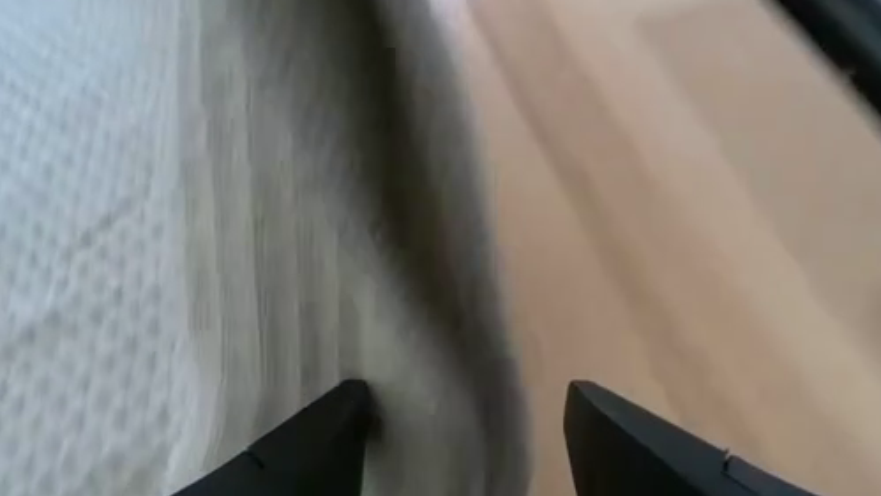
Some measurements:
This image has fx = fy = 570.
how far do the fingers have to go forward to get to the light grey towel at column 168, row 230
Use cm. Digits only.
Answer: 6.2
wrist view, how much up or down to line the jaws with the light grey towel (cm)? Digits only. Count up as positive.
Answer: 2.3
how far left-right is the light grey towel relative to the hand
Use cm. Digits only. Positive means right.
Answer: -8.0
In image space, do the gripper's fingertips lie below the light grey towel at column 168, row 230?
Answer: yes
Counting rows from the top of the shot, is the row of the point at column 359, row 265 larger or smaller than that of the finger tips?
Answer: smaller
